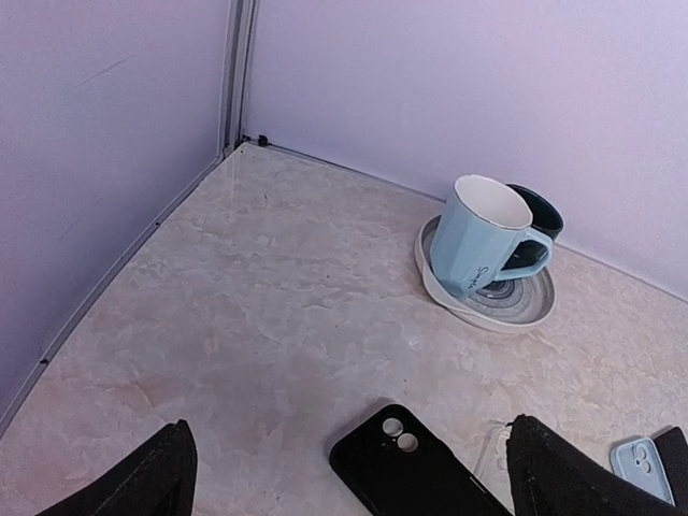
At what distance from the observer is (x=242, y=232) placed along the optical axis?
41.1 centimetres

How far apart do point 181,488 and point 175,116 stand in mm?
449

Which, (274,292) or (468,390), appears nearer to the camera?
(468,390)

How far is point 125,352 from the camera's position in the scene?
0.277 m

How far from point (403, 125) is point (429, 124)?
38mm

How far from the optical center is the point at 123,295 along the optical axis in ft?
1.036

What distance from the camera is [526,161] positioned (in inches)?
19.92

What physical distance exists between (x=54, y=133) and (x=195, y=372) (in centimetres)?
23.5

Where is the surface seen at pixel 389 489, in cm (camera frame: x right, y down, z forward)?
(3.2, 16.8, 24.0)

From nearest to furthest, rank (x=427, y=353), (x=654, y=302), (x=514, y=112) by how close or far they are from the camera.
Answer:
(x=427, y=353) < (x=514, y=112) < (x=654, y=302)

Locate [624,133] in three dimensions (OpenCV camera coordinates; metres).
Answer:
(0.407, -0.183, 0.430)

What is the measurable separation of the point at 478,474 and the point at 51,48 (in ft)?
1.583

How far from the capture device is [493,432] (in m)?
0.296

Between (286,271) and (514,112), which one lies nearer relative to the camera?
(286,271)

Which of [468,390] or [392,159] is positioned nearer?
[468,390]

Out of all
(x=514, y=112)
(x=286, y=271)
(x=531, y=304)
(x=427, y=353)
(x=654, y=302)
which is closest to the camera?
(x=427, y=353)

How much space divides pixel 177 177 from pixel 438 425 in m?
0.443

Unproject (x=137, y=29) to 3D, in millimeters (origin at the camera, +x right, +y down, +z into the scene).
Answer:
(-204, -224, 285)

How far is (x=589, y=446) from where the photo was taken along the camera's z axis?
296 millimetres

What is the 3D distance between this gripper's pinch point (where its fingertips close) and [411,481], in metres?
0.197

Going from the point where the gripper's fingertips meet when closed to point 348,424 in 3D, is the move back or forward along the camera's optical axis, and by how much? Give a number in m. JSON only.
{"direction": "forward", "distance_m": 0.187}

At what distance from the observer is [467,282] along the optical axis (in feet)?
1.187

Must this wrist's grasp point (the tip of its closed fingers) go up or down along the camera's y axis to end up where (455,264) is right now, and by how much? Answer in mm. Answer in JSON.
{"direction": "up", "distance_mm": 45}

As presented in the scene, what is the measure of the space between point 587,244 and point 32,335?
780 millimetres

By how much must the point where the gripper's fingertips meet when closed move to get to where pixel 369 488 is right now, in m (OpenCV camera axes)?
(0.016, 0.114, 0.144)

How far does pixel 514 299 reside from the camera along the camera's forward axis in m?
0.414

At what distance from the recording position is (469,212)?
0.316 meters
